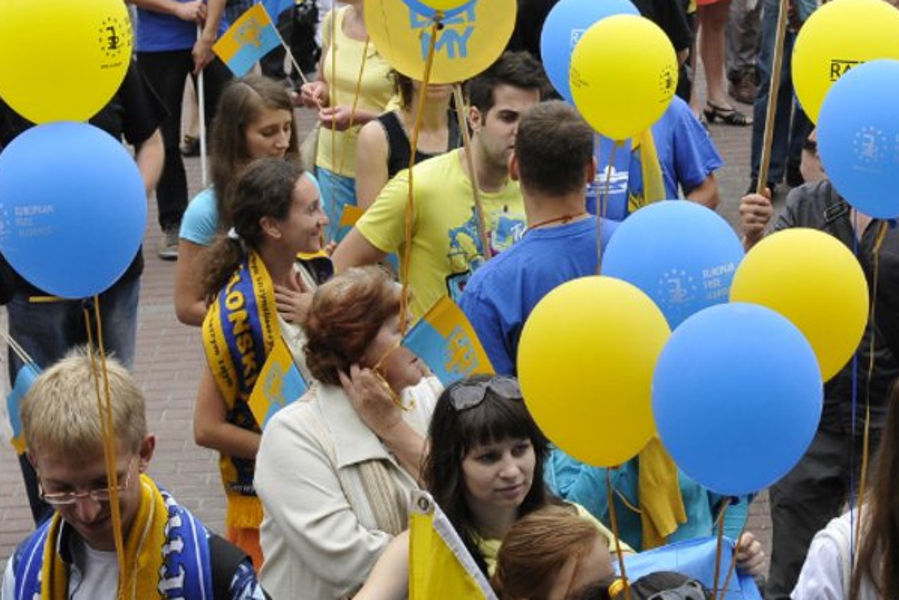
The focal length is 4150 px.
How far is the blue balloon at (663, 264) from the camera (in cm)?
948.4
